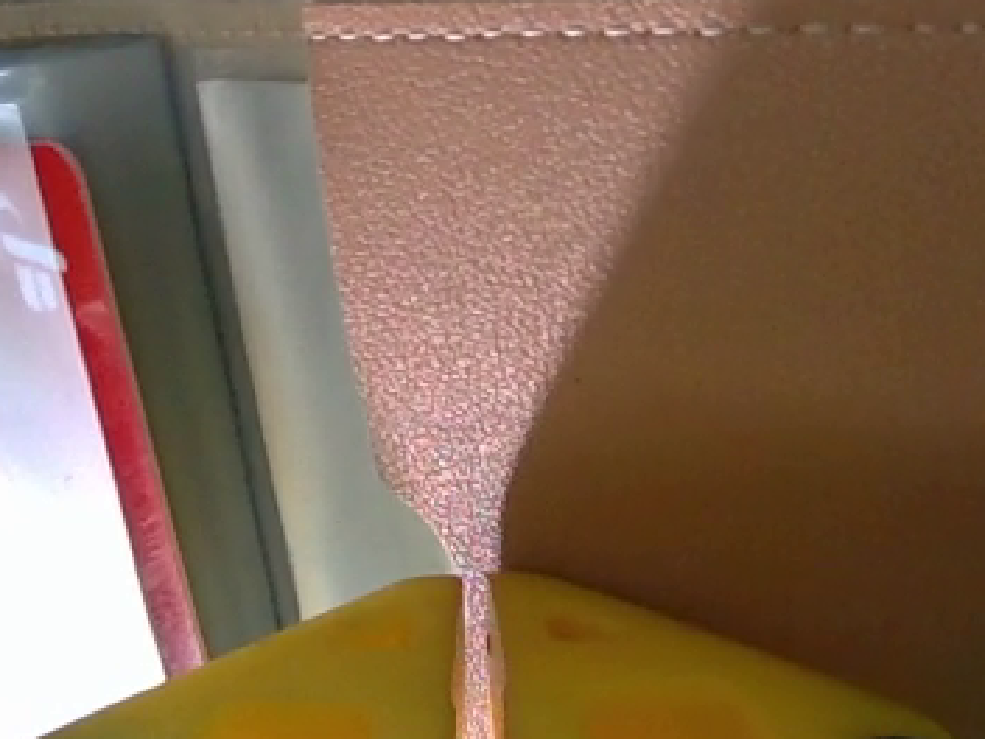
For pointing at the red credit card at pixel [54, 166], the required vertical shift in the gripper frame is up.
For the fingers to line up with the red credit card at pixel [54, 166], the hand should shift 3.4 cm left.
